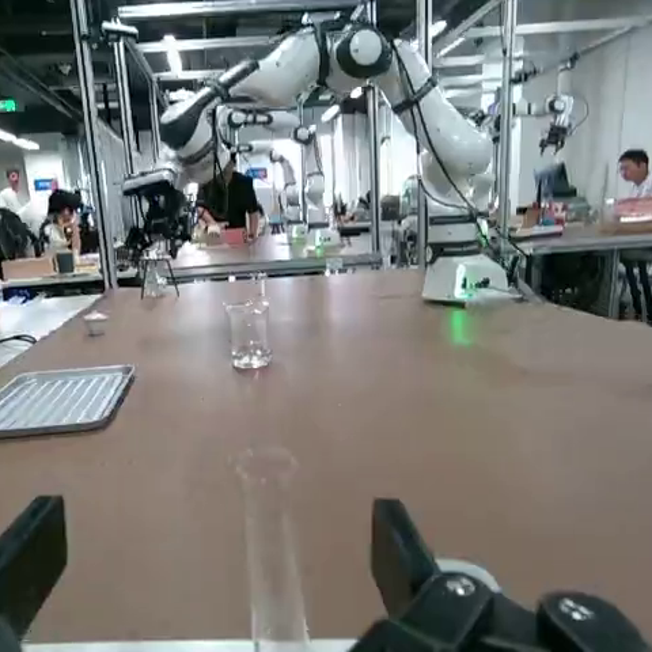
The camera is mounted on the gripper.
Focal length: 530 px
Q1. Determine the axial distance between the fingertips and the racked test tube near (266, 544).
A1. ~0.236 m

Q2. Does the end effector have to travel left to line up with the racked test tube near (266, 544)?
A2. No

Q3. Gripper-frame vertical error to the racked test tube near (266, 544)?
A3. Down by 0.144 m

